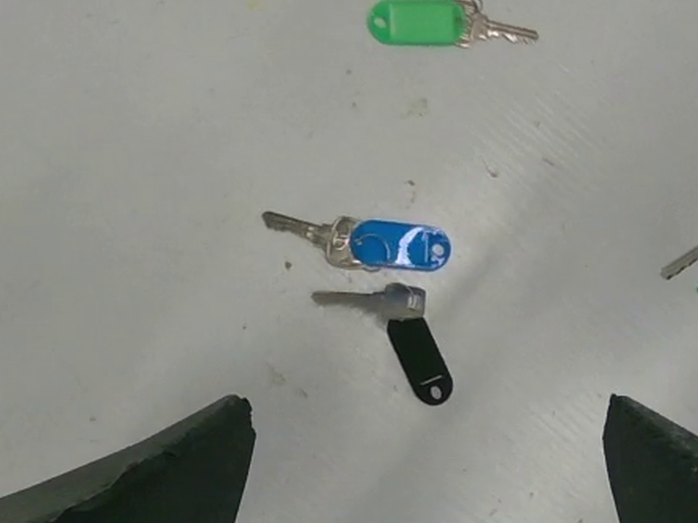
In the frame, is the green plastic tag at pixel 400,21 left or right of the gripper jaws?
left
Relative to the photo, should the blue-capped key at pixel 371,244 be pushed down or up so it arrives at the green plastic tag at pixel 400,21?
up
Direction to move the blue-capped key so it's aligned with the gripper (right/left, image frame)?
right
